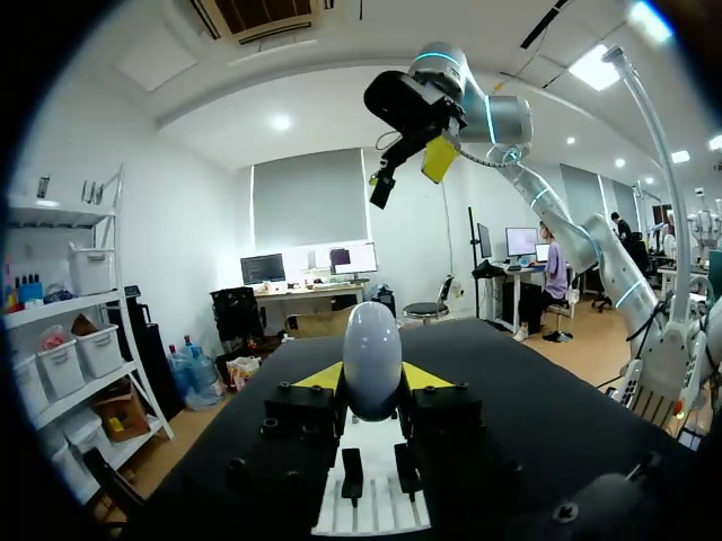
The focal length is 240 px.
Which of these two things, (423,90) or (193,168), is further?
(193,168)

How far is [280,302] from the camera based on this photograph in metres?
2.676

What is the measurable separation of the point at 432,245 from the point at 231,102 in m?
2.753

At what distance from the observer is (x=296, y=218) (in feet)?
9.321

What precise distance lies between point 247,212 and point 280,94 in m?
1.743

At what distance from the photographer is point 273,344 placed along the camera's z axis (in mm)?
2269

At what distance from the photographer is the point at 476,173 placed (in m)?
2.797

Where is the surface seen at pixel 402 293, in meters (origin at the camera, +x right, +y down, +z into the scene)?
(0.368, 0.229, 2.905)

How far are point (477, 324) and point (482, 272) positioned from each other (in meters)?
1.642

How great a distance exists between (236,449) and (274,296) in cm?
219.0

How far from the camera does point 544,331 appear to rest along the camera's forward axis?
2038mm

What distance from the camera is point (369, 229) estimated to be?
2.868 m

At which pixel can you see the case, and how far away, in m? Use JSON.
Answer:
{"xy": [372, 355], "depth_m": 0.086}

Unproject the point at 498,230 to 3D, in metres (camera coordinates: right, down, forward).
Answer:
(1.682, -0.596, 2.826)

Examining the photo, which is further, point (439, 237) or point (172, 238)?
point (439, 237)

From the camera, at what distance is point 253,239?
9.344 feet

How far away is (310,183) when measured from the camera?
282.9cm
